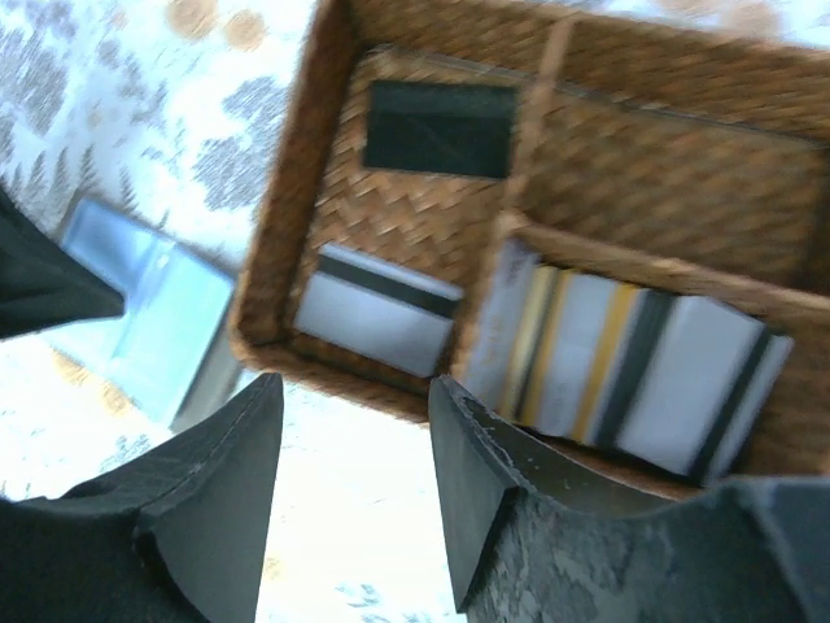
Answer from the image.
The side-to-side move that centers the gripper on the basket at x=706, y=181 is 18.5 cm right.
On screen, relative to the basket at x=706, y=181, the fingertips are lower.
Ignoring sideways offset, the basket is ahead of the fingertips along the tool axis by 16.2 cm.
